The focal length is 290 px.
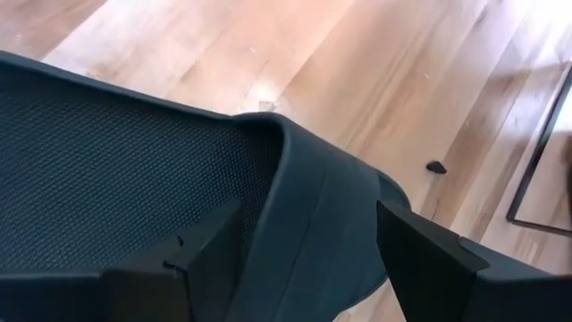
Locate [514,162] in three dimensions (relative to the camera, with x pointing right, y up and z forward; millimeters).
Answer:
(225, 1, 285)

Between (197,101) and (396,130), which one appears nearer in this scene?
(197,101)

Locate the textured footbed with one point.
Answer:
[116, 170]

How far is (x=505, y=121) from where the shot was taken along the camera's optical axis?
0.275 m

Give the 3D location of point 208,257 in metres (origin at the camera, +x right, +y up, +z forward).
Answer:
(-0.019, -0.023, 0.070)

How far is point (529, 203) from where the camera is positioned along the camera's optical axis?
0.988 feet

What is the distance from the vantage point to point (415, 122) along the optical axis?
8.75 inches

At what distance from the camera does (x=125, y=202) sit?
5.20 inches

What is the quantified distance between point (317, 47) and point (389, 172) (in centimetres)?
10.2

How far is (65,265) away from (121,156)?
52 millimetres

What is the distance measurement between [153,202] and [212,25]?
0.096m

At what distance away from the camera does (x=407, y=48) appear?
0.216 m

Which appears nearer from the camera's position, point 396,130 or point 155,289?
point 155,289

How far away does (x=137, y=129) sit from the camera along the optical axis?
0.134 metres

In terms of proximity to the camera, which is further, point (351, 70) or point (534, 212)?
point (534, 212)

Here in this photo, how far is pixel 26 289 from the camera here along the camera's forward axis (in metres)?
0.034

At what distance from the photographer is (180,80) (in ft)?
0.486

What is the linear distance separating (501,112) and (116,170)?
31.9cm
